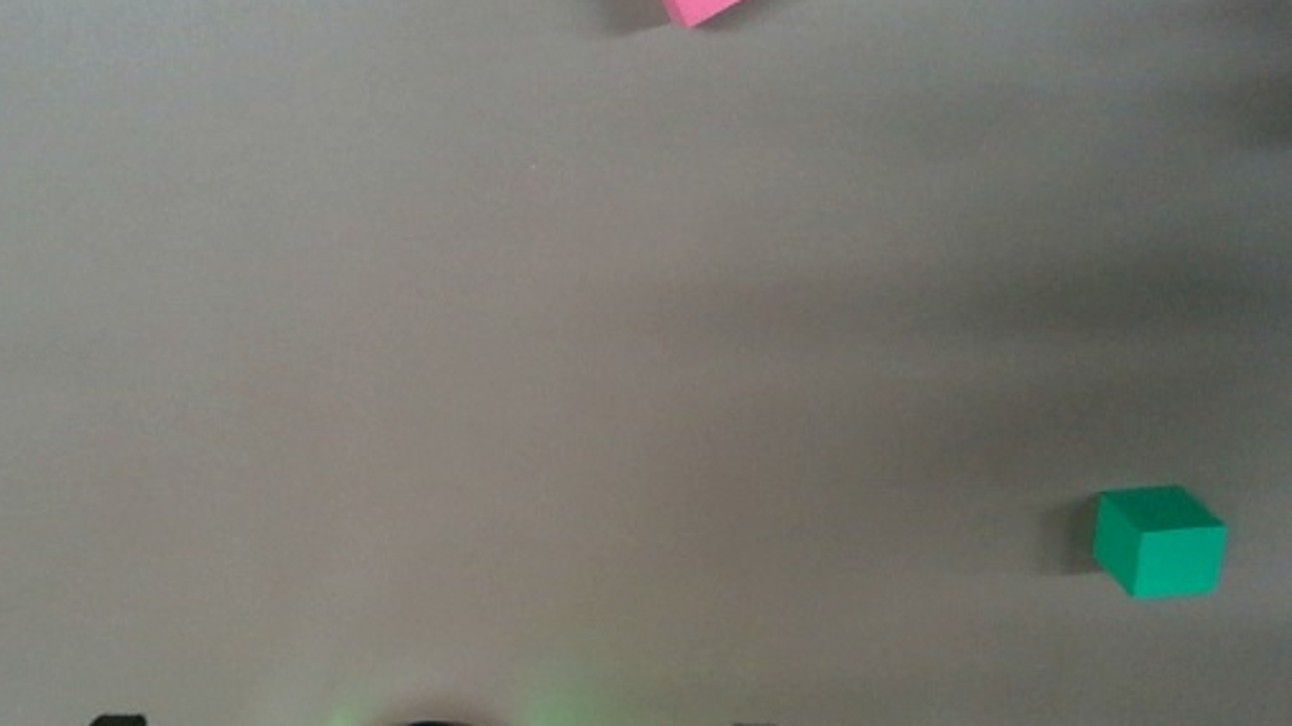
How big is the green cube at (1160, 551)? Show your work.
Physical span ≈ 7.0 cm
Endpoints: (1160, 487), (1160, 597)
Span in pixels = 597 − 487 = 110 px
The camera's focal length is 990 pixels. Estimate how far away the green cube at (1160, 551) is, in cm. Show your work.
Distance = focal length × physical span / span in pixels = 990 × 7.0 / 110 = 63.0 cm
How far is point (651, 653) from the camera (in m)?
0.70
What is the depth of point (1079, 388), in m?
0.61
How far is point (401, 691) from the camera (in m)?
0.72
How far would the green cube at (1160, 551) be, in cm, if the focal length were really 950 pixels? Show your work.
Distance = focal length × physical span / span in pixels = 950 × 7.0 / 110 = 60.5 cm
